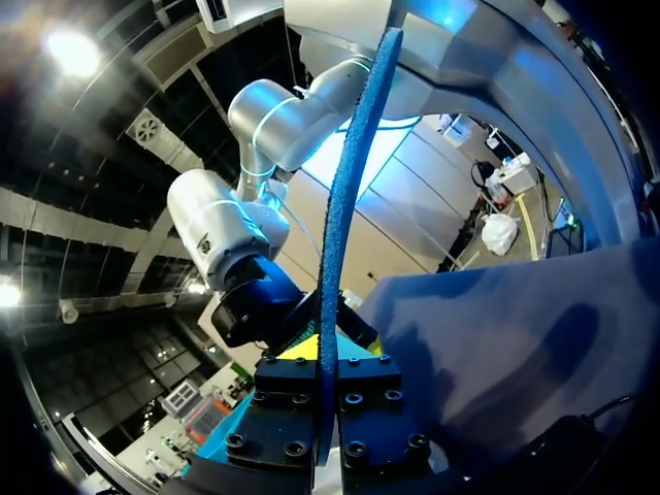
1. In this image, which is closer: the spot at (x=310, y=277) or the spot at (x=468, y=276)? Format: JSON
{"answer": "spot at (x=468, y=276)"}
2. How far back from the lens is the spot at (x=279, y=143)? (Unit: centimeters) Format: JSON
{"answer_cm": 33.0}
3. Could you figure out which of the spot at (x=276, y=155) and the spot at (x=374, y=224) is farther away? Format: JSON
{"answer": "spot at (x=374, y=224)"}
